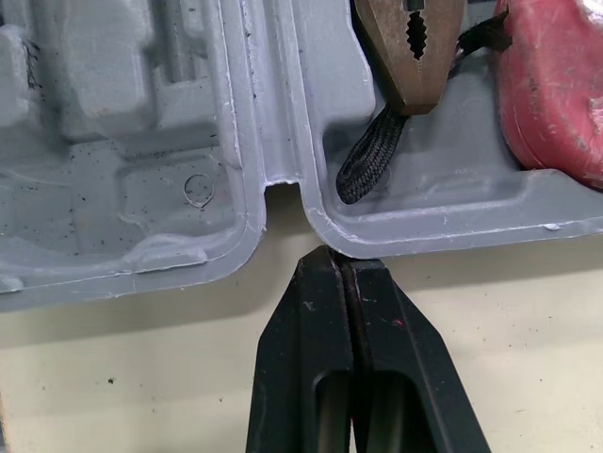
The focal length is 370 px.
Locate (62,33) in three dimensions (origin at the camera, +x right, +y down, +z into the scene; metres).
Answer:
(-0.059, -0.046, 0.089)

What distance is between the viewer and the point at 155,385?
0.103 m

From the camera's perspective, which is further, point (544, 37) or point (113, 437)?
point (113, 437)

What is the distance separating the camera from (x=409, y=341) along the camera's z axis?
62mm

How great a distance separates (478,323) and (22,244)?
12.4 centimetres

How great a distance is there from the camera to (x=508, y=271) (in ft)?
0.323

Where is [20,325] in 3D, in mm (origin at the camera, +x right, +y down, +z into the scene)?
(-82, 29, 104)

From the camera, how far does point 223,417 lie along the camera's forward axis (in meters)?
0.102

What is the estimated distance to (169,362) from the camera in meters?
0.103

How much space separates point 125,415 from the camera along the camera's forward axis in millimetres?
104

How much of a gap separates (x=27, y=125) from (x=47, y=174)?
1.3cm

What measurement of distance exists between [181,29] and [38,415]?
114 mm

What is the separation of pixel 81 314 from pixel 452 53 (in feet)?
0.394

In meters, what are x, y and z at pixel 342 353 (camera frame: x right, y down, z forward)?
(0.006, 0.021, 0.059)

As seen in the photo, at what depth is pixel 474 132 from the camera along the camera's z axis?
100mm

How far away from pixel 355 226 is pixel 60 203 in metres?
0.079

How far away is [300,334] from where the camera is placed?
0.206 feet

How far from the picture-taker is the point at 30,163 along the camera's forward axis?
0.321 feet

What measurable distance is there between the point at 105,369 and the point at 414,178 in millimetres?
102
